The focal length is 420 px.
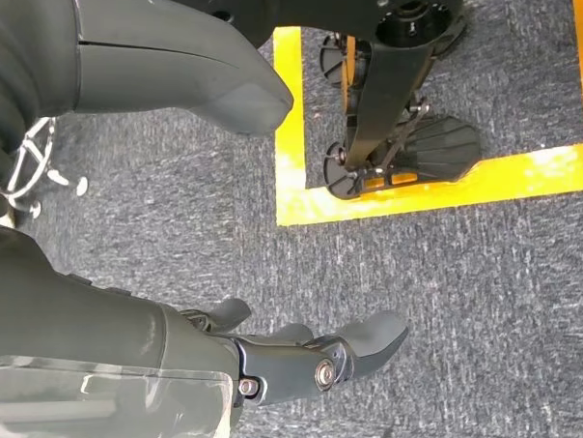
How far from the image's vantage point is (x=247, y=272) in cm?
81.2

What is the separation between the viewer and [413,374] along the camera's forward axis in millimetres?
623

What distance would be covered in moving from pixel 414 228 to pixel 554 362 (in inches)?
10.08

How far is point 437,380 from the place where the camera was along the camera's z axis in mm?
604

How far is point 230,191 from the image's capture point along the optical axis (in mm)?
864

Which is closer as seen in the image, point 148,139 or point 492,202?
point 492,202

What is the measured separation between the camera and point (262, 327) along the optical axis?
0.776 m

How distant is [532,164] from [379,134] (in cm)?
25.1

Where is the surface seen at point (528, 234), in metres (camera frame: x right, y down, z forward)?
(0.327, 0.021, 0.571)

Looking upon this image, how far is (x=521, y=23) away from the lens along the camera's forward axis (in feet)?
2.008

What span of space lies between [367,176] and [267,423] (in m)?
0.468

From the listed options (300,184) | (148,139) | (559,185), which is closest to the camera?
(559,185)

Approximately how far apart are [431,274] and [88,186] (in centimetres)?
92.9

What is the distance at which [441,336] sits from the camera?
611mm

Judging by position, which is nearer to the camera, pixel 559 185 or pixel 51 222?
pixel 559 185

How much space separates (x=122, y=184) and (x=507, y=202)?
2.857 ft

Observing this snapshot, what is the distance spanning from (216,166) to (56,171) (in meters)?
0.518

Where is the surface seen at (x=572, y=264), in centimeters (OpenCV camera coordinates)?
(36.9, 6.0, 54.0)

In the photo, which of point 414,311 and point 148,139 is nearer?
point 414,311

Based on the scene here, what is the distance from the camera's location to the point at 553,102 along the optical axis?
0.577m

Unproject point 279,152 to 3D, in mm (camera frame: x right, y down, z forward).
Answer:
(-24, -130, 814)

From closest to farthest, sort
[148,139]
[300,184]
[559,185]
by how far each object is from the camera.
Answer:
1. [559,185]
2. [300,184]
3. [148,139]

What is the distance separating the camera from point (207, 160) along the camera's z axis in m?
0.913
